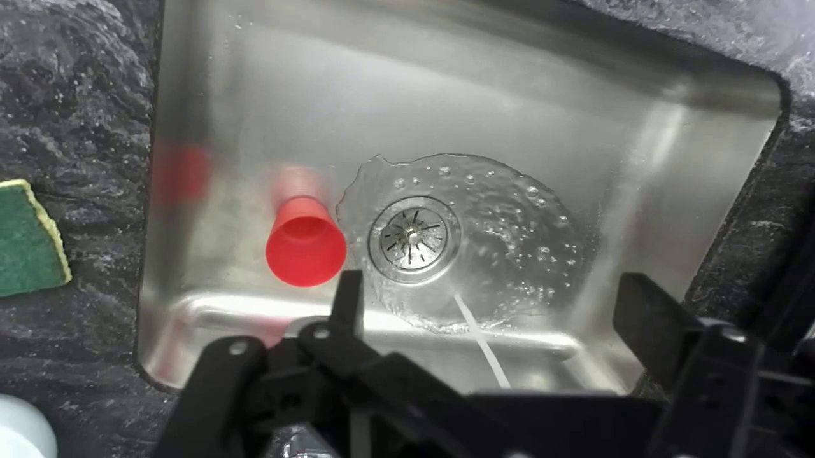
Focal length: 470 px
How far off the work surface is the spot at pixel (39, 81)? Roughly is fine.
0 centimetres
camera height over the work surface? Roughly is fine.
35 centimetres
